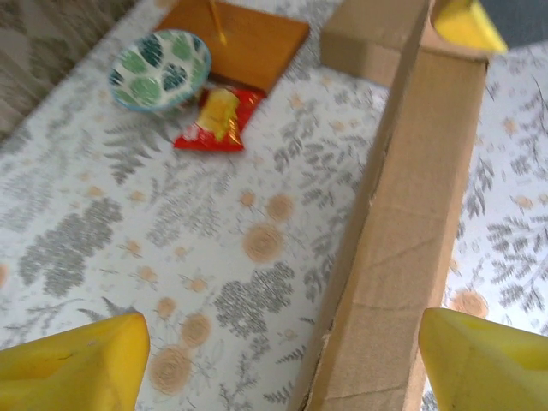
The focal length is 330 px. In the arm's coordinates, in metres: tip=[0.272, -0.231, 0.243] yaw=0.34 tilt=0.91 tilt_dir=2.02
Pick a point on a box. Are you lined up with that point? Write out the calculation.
Box: at (411, 240)
Where the gripper would land if lowered straight down: (320, 353)
Error right in the image ≈ 0.055 m
Error up in the image ≈ 0.044 m
Image right, in the arm's axes = (cos(yaw), sin(yaw)) = (cos(0.34), sin(0.34)) = (0.943, 0.333)
Image up, in the arm's axes = (-sin(yaw), cos(yaw)) = (-0.333, 0.943)
Move = error right × image right + error up × image up = 0.055 × (0.943, 0.333) + 0.044 × (-0.333, 0.943) = (0.037, 0.060) m
Target = tip + move = (0.272, -0.231) + (0.037, 0.060) = (0.309, -0.171) m
Distance to move = √(0.037² + 0.060²) = 0.070 m
Lined up (within 0.02 m)? 0.070 ≥ 0.02, so no
